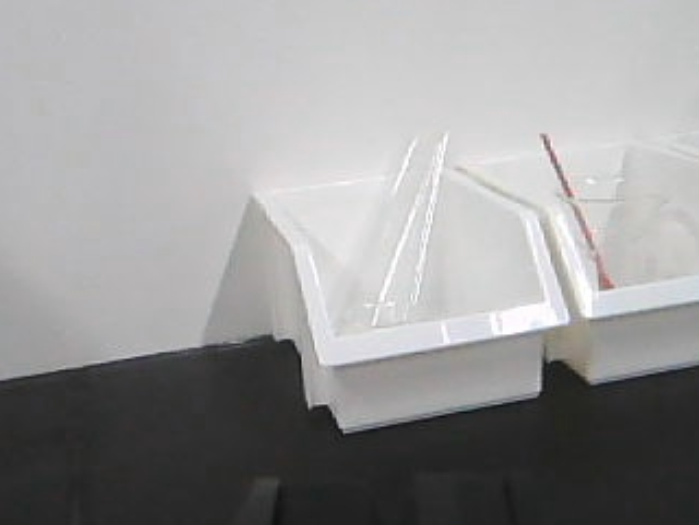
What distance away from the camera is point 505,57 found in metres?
0.830

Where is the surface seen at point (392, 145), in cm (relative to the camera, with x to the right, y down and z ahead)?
(3.3, -9.0, 82.6)

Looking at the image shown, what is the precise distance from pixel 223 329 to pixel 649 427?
351mm

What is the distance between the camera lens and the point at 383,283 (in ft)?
2.633

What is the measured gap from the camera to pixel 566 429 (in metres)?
0.617

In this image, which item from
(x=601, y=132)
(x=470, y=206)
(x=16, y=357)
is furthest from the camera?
(x=601, y=132)

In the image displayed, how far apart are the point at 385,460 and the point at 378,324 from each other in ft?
0.587

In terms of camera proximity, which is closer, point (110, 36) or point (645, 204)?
point (110, 36)

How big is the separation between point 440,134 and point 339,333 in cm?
18.1

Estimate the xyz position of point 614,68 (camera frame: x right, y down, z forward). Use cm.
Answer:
(21.1, -15.4, 85.3)

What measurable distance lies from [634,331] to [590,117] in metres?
0.251

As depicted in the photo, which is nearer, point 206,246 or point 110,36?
point 110,36

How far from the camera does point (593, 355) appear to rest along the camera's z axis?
0.665 metres

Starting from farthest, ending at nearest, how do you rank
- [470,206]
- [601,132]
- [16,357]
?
[601,132] → [16,357] → [470,206]

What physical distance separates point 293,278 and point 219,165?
0.186 metres

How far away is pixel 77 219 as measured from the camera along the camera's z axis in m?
0.786

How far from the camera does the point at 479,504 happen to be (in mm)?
106

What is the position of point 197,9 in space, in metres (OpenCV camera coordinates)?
(-0.107, -0.178, 0.769)

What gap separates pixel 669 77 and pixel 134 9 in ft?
1.386

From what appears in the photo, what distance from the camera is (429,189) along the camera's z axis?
0.818 metres

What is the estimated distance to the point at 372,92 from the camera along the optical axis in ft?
2.664

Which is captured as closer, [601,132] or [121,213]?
[121,213]

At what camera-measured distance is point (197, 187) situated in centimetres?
80.0
